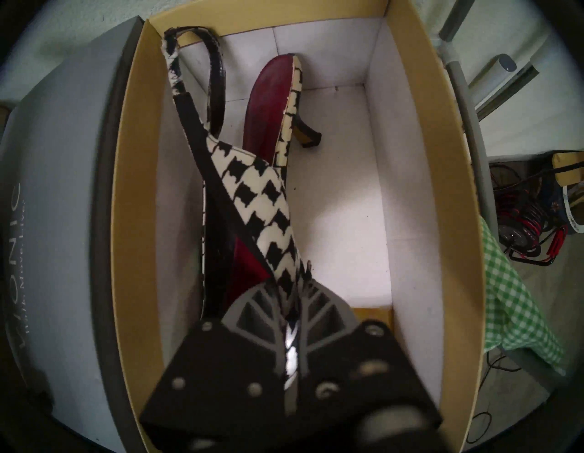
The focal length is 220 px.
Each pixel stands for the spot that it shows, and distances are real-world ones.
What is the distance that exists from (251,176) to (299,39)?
112 mm

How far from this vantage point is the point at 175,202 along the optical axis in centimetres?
12.4

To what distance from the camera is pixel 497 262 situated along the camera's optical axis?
0.11 m

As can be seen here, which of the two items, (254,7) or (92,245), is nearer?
(92,245)

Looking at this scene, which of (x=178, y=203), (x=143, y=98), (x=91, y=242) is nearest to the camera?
(x=91, y=242)

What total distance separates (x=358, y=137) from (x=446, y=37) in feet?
0.40

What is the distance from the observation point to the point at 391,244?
15.6 cm

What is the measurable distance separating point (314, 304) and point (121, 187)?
98 mm

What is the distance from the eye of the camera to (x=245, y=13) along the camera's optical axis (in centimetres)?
10.8

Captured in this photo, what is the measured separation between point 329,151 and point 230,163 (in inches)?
4.07

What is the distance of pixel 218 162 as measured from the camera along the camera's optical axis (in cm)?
9.5

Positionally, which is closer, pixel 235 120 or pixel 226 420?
pixel 226 420

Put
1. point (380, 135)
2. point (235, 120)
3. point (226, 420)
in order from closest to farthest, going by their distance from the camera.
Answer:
point (226, 420) < point (380, 135) < point (235, 120)

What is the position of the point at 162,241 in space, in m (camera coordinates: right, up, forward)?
(-0.066, -0.010, 0.112)

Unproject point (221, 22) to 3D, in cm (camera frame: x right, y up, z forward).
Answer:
(-4.0, 11.8, 11.2)

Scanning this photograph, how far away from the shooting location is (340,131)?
0.18 meters

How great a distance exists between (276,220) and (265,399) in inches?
2.68

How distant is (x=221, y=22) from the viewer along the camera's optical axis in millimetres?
112

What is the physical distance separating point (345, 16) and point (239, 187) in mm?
124

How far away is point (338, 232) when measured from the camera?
0.559ft

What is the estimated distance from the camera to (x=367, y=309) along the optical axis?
6.35 inches

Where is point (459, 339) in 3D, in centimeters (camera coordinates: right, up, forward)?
(7.4, -5.1, 8.2)

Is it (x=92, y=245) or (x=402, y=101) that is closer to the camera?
(x=92, y=245)
